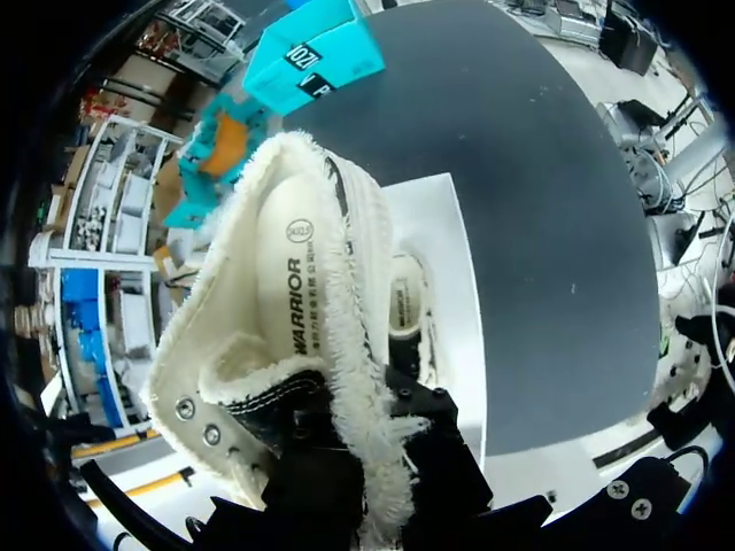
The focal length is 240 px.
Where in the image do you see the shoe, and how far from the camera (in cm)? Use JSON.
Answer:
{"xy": [300, 299], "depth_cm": 11.4}

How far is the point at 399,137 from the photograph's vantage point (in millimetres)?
374

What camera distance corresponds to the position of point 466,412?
0.318 m

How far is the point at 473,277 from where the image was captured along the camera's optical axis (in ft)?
1.065

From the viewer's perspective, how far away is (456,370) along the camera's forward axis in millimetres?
329

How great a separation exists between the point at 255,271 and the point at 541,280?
0.346 m

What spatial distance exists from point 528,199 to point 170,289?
183.7cm

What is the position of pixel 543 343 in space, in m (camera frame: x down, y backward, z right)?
(0.089, -0.283, 0.246)

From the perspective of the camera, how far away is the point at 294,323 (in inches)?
4.51

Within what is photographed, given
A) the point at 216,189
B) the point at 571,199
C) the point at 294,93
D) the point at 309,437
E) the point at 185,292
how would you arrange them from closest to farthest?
the point at 309,437, the point at 571,199, the point at 294,93, the point at 185,292, the point at 216,189

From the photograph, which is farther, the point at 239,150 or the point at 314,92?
the point at 239,150

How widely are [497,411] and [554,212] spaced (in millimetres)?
313

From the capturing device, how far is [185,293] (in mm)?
1229

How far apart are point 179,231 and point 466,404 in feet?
6.881

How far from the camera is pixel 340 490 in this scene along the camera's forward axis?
0.044m

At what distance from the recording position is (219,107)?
1.129 meters

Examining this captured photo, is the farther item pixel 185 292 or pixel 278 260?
pixel 185 292

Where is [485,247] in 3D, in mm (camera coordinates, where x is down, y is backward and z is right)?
(-51, -322, 160)
